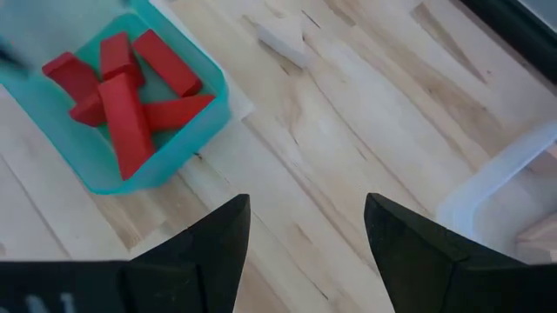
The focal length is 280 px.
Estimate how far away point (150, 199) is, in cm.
25.9
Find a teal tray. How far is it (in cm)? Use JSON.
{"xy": [82, 143], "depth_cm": 24.0}
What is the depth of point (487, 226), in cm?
24.5
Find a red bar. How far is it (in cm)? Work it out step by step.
Location: (172, 69)
Endpoints: (158, 73), (177, 56)
Span in the image = √((177 - 158)² + (73 - 56)²) = 25 px
Physical span ≈ 2.5 cm
Depth = focal length × physical span / span in the image = 280 × 2.5 / 25 = 28.0 cm
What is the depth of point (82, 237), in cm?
25.5
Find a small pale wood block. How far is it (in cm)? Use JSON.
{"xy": [279, 29], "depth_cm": 28.4}
